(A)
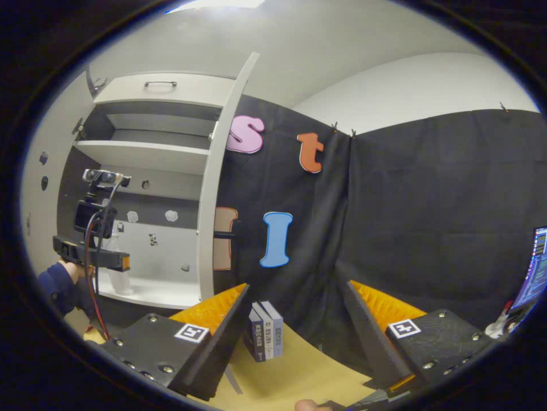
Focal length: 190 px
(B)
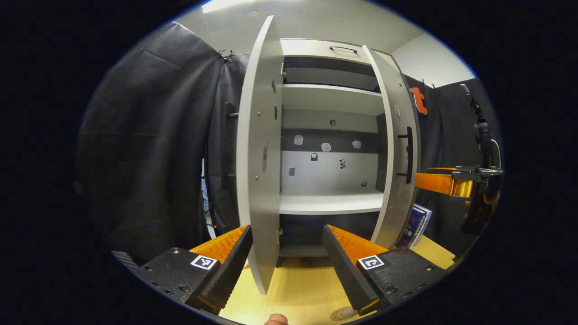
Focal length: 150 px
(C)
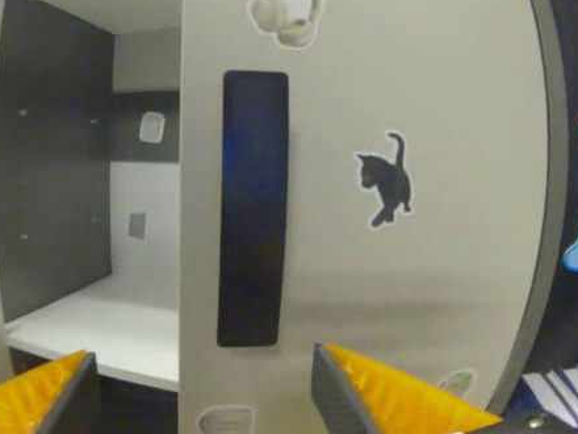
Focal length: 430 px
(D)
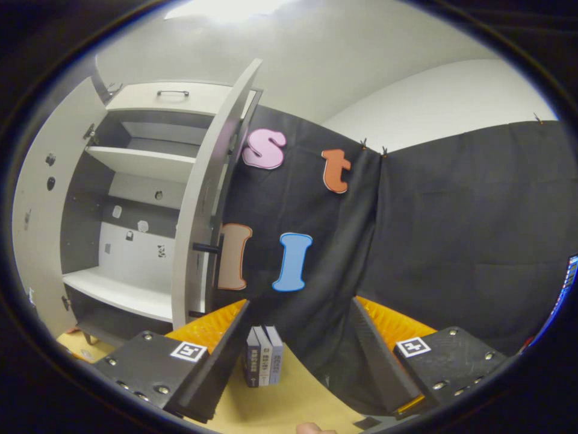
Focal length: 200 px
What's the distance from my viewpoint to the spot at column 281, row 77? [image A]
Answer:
140.3 cm
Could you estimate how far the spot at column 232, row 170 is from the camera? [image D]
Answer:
41.6 cm
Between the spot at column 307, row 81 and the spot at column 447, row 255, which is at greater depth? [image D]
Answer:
The spot at column 307, row 81
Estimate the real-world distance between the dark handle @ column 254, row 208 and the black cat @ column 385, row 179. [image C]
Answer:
8.1 cm
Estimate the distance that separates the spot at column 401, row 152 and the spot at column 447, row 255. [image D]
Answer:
64.7 cm
